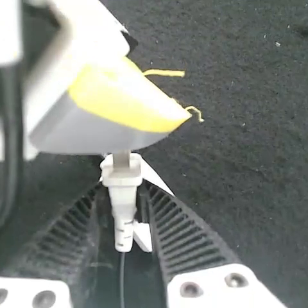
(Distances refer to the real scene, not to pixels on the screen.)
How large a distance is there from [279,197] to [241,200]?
2.8cm

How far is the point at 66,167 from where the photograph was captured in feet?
0.555

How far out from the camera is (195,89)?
20.4cm

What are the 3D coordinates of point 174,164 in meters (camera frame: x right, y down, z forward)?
(0.013, 0.006, 0.186)

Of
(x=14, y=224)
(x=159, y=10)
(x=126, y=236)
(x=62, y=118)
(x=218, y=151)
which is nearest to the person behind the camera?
(x=62, y=118)

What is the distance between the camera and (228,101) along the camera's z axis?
20.8 centimetres

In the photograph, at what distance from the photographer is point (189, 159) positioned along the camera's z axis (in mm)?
189

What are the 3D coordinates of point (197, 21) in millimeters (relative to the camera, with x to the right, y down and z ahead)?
(33, -100, 221)

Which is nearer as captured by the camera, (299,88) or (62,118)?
(62,118)

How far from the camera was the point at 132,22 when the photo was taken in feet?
0.681

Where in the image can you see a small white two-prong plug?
(120, 204)

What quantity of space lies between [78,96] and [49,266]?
50 mm

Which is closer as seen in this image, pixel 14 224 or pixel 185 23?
pixel 14 224

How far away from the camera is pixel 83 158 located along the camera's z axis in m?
0.173

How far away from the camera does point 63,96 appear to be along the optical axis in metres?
0.060

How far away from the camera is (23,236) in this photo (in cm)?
15.4

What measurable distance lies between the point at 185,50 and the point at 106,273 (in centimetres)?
15.7

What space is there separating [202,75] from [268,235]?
11.5 cm
